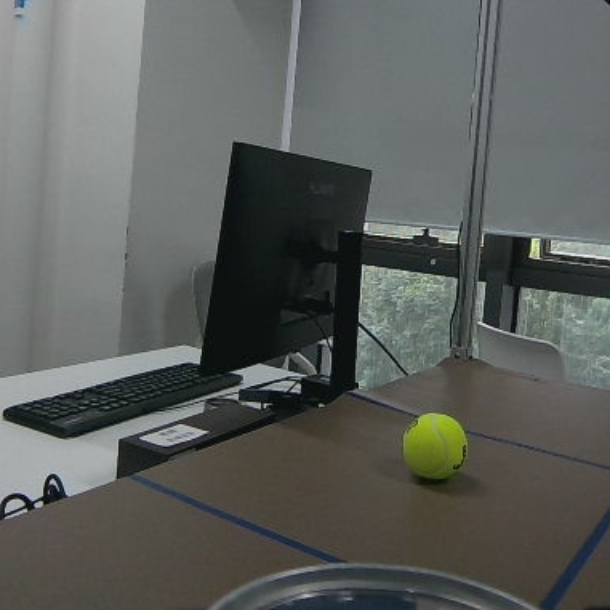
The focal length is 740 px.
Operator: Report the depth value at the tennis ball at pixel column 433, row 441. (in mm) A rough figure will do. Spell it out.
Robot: Seven hundred seventy-five millimetres
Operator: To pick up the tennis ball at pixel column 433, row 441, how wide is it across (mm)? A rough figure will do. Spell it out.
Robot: Sixty-six millimetres
